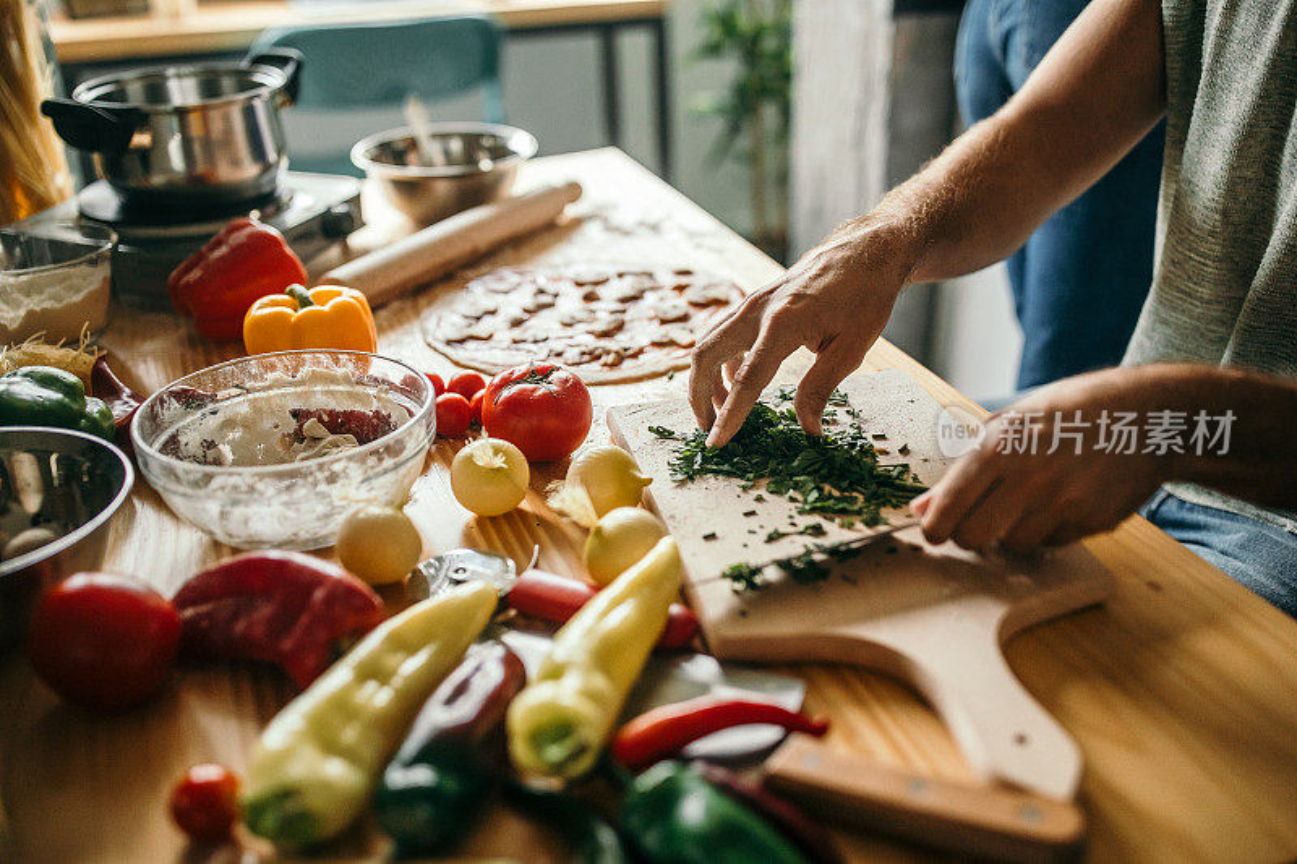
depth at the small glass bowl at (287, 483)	84 cm
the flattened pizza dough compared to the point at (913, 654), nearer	The point at (913, 654)
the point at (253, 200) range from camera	132 cm
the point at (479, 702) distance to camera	71 cm
